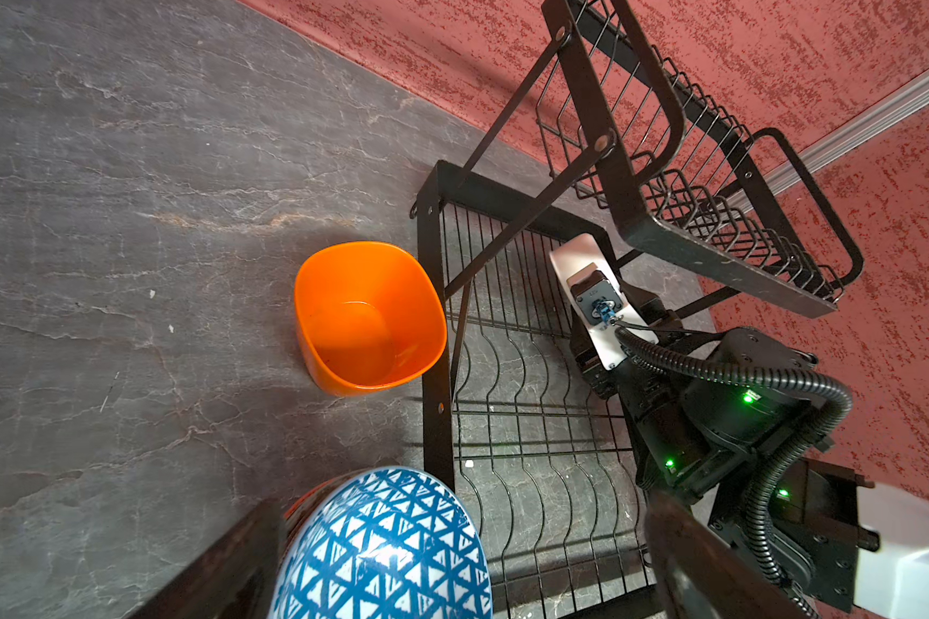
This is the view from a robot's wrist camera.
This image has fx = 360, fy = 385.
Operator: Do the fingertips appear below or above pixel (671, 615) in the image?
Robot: Above.
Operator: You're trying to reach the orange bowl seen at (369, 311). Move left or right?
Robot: Left.
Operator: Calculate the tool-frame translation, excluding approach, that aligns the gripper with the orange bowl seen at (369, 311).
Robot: Left 3.6 in, down 2.9 in.
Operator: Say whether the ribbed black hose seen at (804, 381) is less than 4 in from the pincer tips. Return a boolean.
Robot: False
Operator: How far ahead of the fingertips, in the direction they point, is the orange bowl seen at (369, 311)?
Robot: Around 9.9 in.
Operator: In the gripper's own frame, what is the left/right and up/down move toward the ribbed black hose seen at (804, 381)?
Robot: Right 7.9 in, down 1.8 in.
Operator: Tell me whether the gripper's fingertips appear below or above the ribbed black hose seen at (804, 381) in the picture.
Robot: Below.
